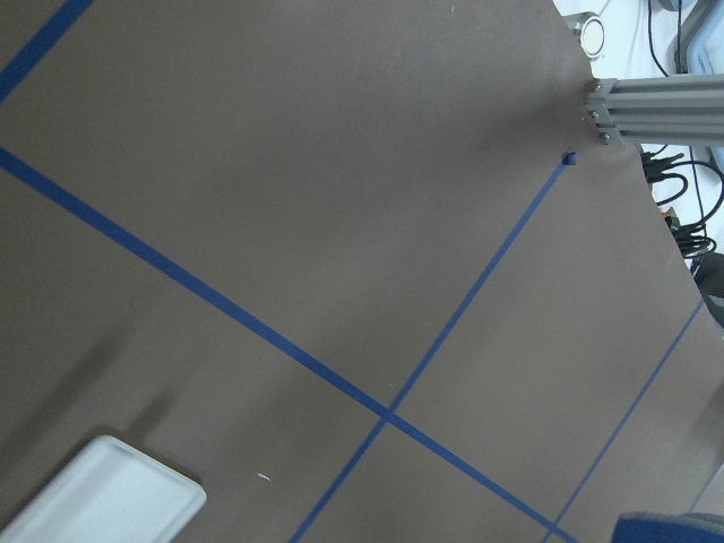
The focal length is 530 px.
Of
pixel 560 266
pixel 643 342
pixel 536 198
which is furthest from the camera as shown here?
pixel 643 342

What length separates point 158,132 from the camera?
13.52 inches

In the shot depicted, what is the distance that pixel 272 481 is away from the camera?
17.79 inches

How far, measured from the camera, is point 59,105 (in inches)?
12.28

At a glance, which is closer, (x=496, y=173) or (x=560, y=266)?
(x=496, y=173)

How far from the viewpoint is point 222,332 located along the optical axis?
39.7cm

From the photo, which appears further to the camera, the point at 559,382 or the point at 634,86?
the point at 559,382

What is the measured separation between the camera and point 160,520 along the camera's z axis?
1.327 ft

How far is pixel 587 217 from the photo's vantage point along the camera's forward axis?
0.59 metres

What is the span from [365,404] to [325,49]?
0.30 meters

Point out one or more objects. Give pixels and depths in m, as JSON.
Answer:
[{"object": "aluminium post", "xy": [646, 106], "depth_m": 0.492}]

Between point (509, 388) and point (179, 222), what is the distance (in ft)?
1.32

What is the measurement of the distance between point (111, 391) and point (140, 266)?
0.09m

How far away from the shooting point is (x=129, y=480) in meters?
0.38

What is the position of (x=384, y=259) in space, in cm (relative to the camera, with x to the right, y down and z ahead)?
(1.9, -1.3, 46.0)

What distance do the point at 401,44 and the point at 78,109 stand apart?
0.794ft

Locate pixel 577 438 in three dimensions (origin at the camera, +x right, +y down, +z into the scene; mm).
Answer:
(280, 213, 685)

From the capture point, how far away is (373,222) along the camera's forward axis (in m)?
0.45
